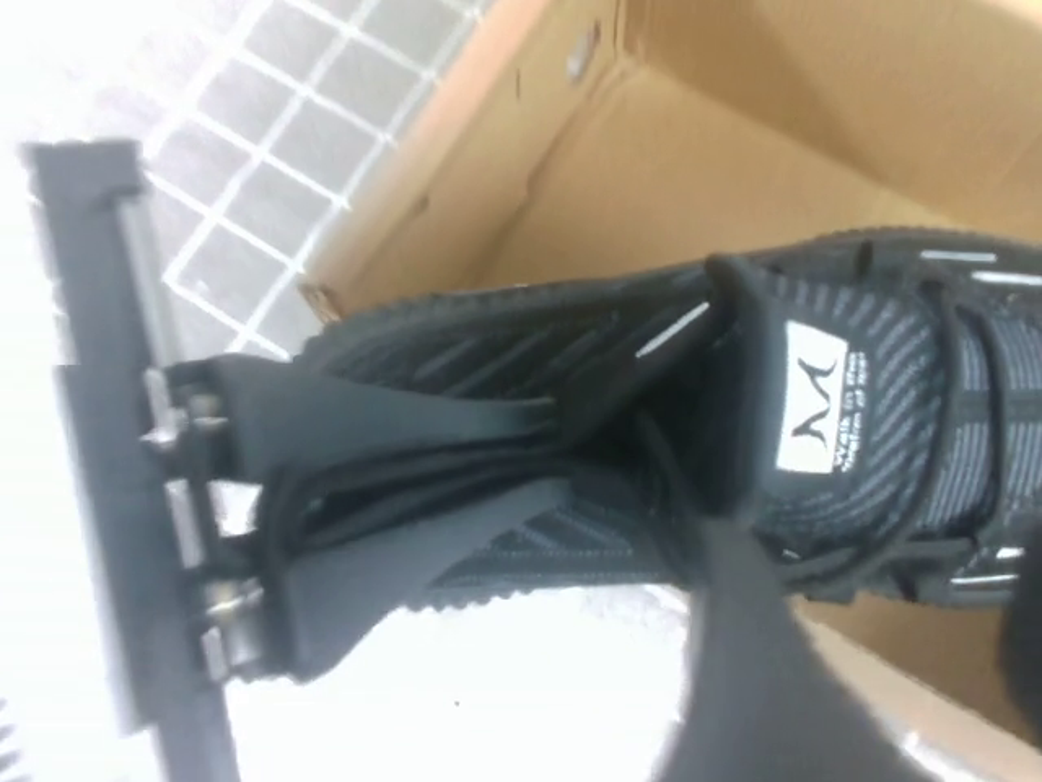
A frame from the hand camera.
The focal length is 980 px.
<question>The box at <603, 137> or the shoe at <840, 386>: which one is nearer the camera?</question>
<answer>The shoe.</answer>
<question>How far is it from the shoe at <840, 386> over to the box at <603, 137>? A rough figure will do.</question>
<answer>12 inches.</answer>
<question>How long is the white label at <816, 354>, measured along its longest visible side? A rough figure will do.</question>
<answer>1 inch.</answer>
